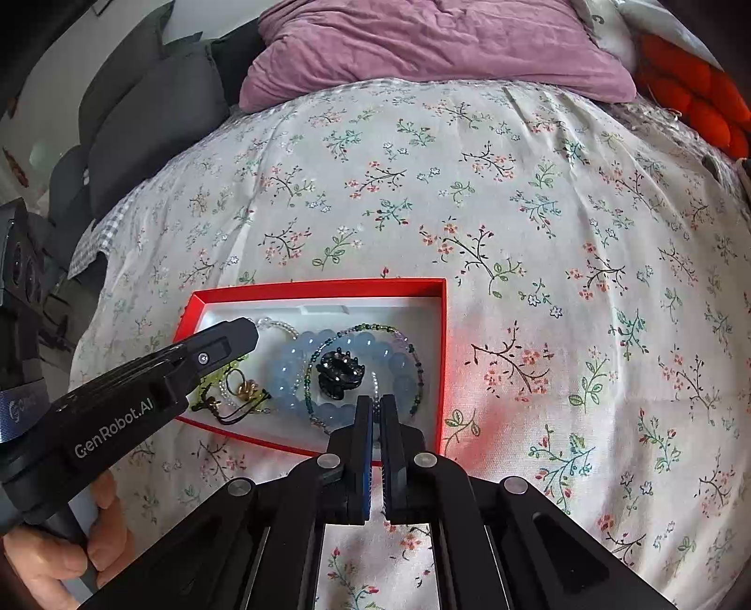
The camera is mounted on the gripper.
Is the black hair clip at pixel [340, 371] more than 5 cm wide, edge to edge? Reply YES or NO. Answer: NO
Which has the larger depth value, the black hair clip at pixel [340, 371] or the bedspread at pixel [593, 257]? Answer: The bedspread
